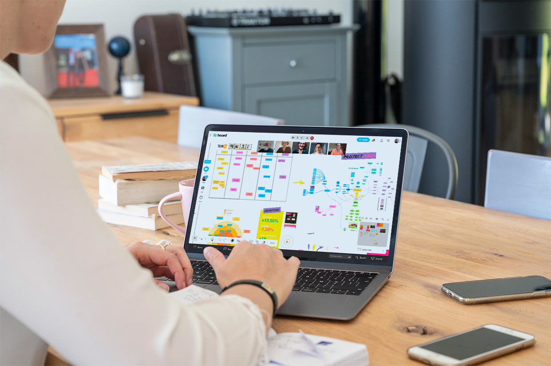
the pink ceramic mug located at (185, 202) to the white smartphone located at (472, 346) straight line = 1.8 ft
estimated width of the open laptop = 1.0 ft
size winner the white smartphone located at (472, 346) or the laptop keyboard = the laptop keyboard
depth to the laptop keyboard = 4.2 ft
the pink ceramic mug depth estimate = 4.9 ft
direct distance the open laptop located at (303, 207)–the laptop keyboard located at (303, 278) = 0.4 ft
